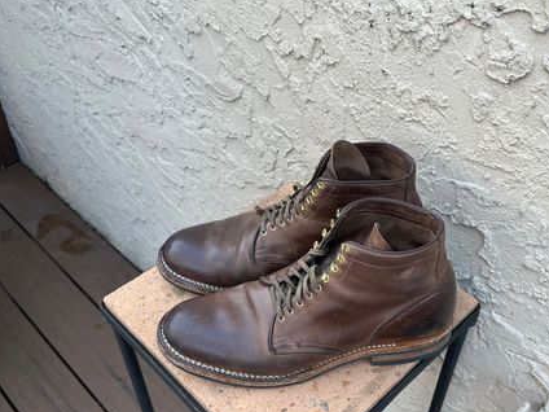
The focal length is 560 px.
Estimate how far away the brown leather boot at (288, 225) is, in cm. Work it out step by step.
Edges: (160, 273), (412, 158)
Actual span: about 35.7 cm
Span in pixels = sqrt((412 - 160)^2 + (273 - 158)^2) = 277 px
Depth = focal length * actual span / span in pixels = 560 * 35.7 / 277 = 72.2 cm
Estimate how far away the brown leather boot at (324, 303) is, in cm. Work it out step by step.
Edges: (157, 328), (454, 271)
Actual span: about 34.6 cm
Span in pixels = sqrt((454 - 157)^2 + (328 - 271)^2) = 302 px
Depth = focal length * actual span / span in pixels = 560 * 34.6 / 302 = 64.2 cm
